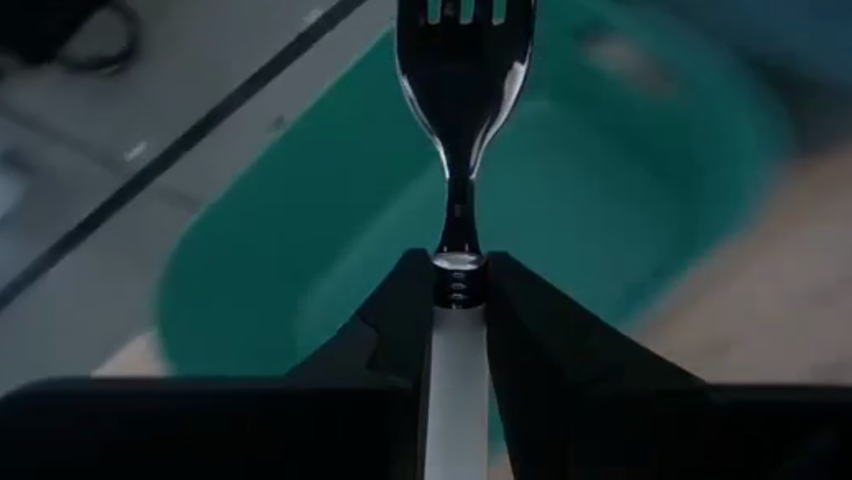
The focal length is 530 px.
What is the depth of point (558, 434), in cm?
6.6
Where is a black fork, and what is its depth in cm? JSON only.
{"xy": [465, 58], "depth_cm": 10.5}
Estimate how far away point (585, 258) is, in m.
0.322
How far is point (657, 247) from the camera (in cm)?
30.9
